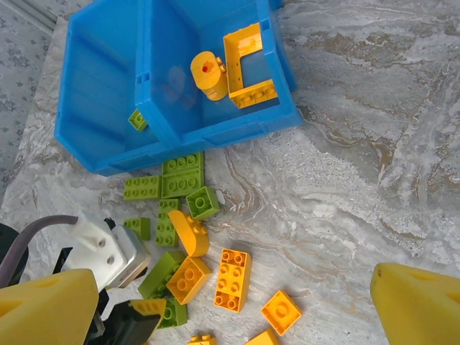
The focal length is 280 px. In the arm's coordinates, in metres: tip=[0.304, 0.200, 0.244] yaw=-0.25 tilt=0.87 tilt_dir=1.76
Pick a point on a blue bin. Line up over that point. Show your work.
Blue bin: at (237, 126)
Going straight down, the gripper lands at: (334, 269)
Error right in the picture ≈ -0.074 m
Error up in the picture ≈ 0.153 m
Picture right, in the arm's axes = (cos(yaw), sin(yaw)) = (cos(-0.25), sin(-0.25)) = (0.969, -0.247)
Picture up, in the arm's axes = (-sin(yaw), cos(yaw)) = (0.247, 0.969)
Move = error right × picture right + error up × picture up = -0.074 × (0.969, -0.247) + 0.153 × (0.247, 0.969) = (-0.034, 0.167) m
Target = tip + move = (0.304, 0.200) + (-0.034, 0.167) = (0.270, 0.367) m
Length of the move = √((-0.034)² + 0.167²) = 0.170 m
Lined up before the move (within 0.02 m)? 0.170 ≥ 0.02, so no
